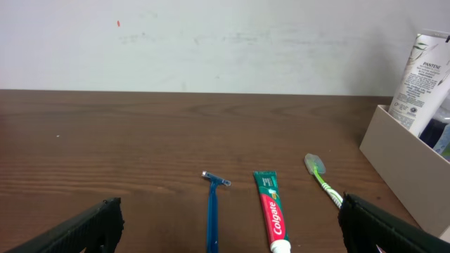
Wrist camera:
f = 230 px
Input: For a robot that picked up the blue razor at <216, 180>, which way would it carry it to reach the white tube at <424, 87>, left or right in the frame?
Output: right
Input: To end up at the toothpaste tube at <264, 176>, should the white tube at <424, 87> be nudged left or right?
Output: left
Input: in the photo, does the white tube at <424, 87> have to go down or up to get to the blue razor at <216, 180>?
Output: down
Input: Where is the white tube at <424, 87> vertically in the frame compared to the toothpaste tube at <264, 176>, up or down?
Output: up
